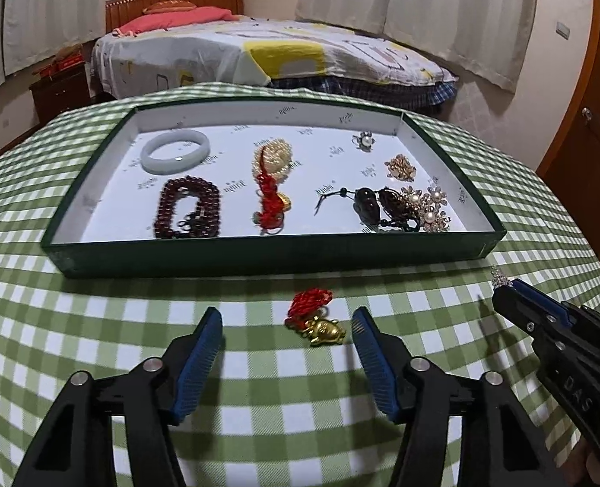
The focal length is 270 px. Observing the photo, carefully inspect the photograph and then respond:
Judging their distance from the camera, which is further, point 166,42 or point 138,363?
point 166,42

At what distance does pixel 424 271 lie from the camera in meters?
0.175

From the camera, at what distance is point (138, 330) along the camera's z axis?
120 millimetres

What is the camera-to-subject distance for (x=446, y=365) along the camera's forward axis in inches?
5.11

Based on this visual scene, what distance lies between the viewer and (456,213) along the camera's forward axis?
0.738 feet

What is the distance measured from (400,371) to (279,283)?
9.2cm

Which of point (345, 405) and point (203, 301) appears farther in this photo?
point (203, 301)

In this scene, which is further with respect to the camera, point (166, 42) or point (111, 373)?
point (166, 42)

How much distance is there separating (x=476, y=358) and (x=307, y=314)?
117mm

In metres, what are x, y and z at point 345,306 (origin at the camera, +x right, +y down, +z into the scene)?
(0.026, 0.036, 0.149)

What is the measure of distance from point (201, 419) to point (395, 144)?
328 mm

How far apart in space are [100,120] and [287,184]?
1.030ft

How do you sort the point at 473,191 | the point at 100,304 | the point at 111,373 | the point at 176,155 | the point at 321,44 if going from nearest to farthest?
the point at 111,373, the point at 100,304, the point at 473,191, the point at 176,155, the point at 321,44

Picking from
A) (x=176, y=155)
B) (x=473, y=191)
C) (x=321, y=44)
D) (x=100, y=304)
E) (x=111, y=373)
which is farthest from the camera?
(x=321, y=44)

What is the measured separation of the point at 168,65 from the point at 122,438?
822 millimetres

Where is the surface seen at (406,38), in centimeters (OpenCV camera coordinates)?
(67.6, -126.6, 118.5)

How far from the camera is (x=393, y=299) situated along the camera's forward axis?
0.157 meters

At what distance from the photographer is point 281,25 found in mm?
1059

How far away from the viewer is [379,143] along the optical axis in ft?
0.953

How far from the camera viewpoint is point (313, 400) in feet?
0.369

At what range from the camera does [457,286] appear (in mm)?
170

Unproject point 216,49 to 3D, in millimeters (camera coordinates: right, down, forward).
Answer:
(-170, -410, 431)

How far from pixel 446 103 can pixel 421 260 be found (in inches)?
66.03
